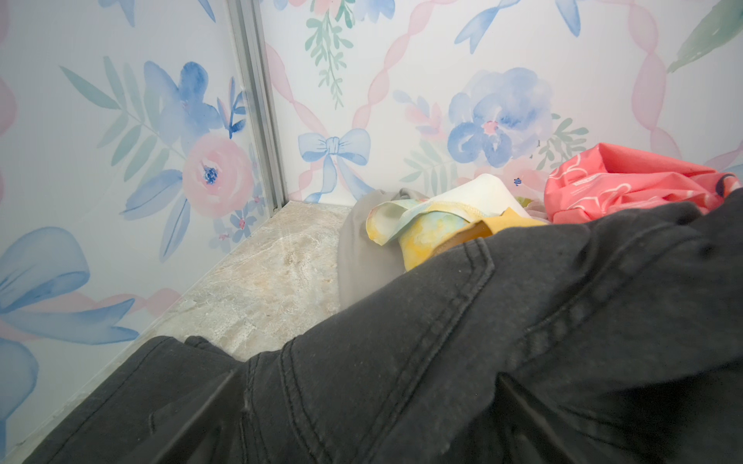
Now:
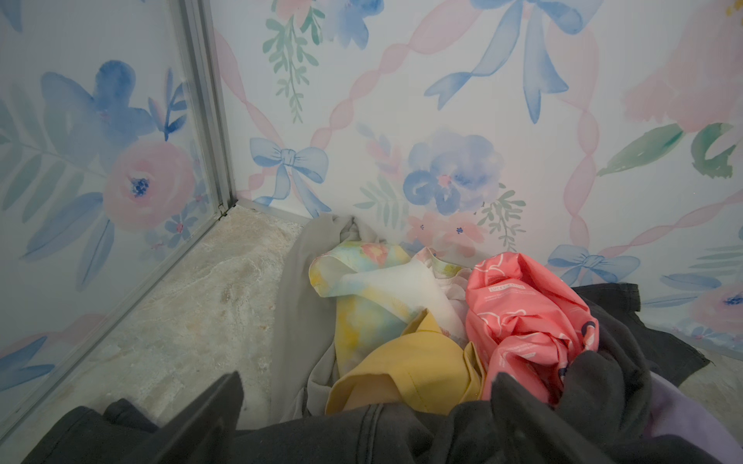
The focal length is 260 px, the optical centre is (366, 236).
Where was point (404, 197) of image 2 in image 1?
[451, 157]
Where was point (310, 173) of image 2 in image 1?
[355, 156]
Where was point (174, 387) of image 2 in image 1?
[246, 329]
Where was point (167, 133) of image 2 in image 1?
[231, 132]
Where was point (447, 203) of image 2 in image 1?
[497, 153]
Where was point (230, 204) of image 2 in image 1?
[284, 204]
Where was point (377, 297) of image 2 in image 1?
[446, 207]
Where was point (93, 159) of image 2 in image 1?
[176, 140]
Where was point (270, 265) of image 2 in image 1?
[327, 236]
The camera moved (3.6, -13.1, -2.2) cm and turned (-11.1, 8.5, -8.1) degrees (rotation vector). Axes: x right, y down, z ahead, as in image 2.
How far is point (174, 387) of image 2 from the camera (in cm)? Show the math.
In image 1: (246, 329)
Lens distortion: small, but non-square pixels can throw off triangulation
Depth by eye ≈ 27.3 cm
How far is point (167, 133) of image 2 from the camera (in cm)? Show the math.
In image 1: (231, 132)
Lens distortion: small
Without the rotation = (231, 132) rotated by (11.1, -8.5, 8.1) degrees = (181, 27)
Shift in y = 27 - 133 = -106 px
Pixels from centre = 27 - 236 = -209 px
Depth = (focal length × move down - pixels from centre × move ahead) / shift = (260 × (-13.1) - (-209) × (-2.2)) / (-106) = (-3406 - 459.8) / (-106) = -3865.8 / (-106) = 36.5 cm
